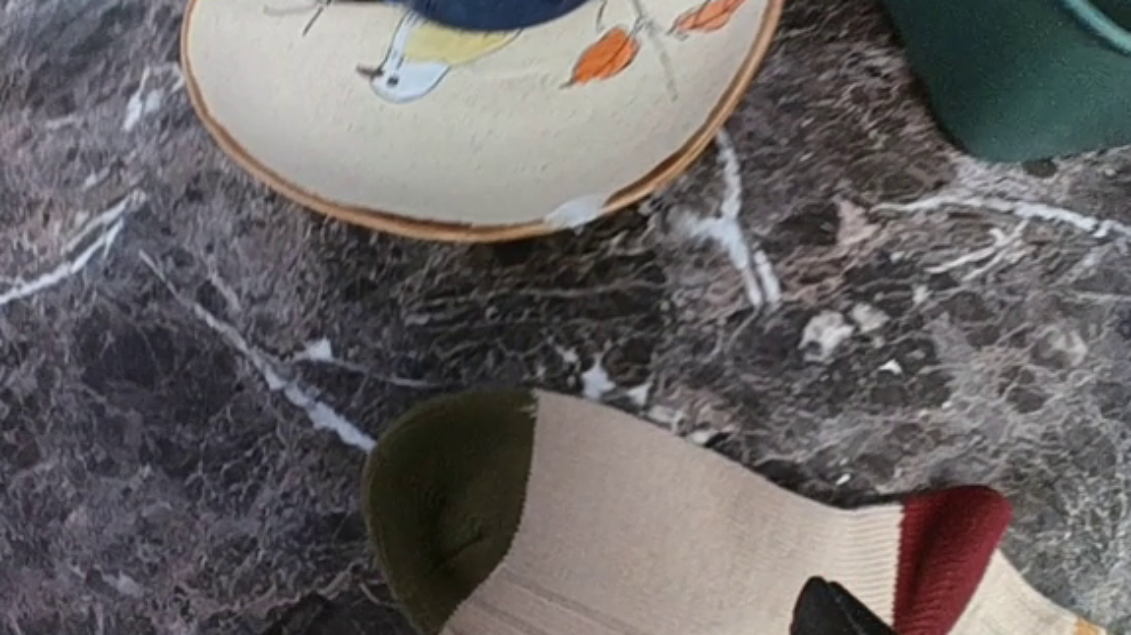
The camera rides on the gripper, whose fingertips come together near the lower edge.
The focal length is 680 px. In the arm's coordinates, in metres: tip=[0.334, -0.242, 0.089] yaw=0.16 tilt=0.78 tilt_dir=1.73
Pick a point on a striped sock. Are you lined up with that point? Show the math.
Striped sock: at (585, 559)
Spot straight below the gripper: (572, 579)
Offset right in the picture ≈ 0.004 m
Offset up in the picture ≈ 0.004 m
Picture right, in the arm's axes = (cos(yaw), sin(yaw)) = (cos(0.16), sin(0.16)) = (0.987, 0.159)
Picture up, in the arm's axes = (-sin(yaw), cos(yaw)) = (-0.159, 0.987)
Move = offset right · picture right + offset up · picture up = 0.004 · (0.987, 0.159) + 0.004 · (-0.159, 0.987) = (0.003, 0.005) m
New position = tip + move = (0.334, -0.242) + (0.003, 0.005) = (0.337, -0.237) m
Length of the move = √(0.003² + 0.005²) = 0.006 m
Lined up (within 0.02 m)? 0.006 < 0.02, so yes
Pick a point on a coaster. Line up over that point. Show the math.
Coaster: at (398, 122)
Spot straight below the gripper: (572, 579)
Offset right in the picture ≈ -0.048 m
Offset up in the picture ≈ 0.127 m
Picture right, in the arm's axes = (cos(yaw), sin(yaw)) = (cos(0.16), sin(0.16)) = (0.987, 0.159)
Picture up, in the arm's axes = (-sin(yaw), cos(yaw)) = (-0.159, 0.987)
Move = offset right · picture right + offset up · picture up = -0.048 · (0.987, 0.159) + 0.127 · (-0.159, 0.987) = (-0.068, 0.118) m
New position = tip + move = (0.334, -0.242) + (-0.068, 0.118) = (0.266, -0.124) m
Length of the move = √((-0.068)² + 0.118²) = 0.136 m
Lined up already (within 0.02 m)? 0.136 ≥ 0.02, so no
